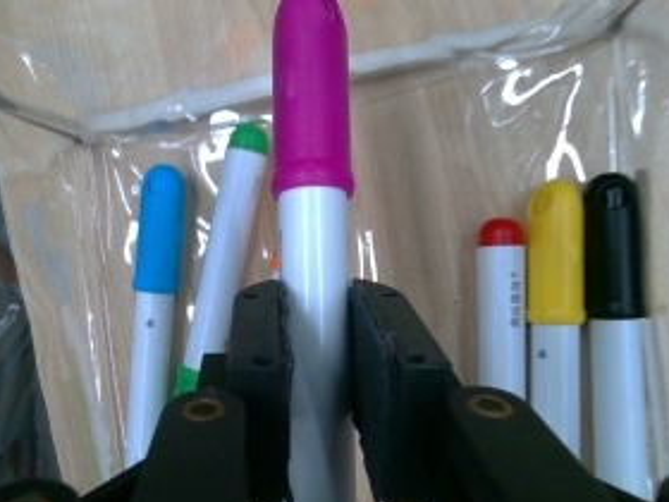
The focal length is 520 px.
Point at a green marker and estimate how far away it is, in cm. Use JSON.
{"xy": [228, 252], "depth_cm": 18.6}
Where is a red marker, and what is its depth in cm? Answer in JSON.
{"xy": [500, 307], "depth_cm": 17.1}
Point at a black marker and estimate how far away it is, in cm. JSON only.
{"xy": [615, 323], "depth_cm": 16.4}
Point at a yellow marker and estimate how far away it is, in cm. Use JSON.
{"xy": [555, 311], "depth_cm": 16.6}
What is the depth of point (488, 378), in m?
0.174
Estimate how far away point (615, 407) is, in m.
0.164
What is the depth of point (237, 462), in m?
0.063
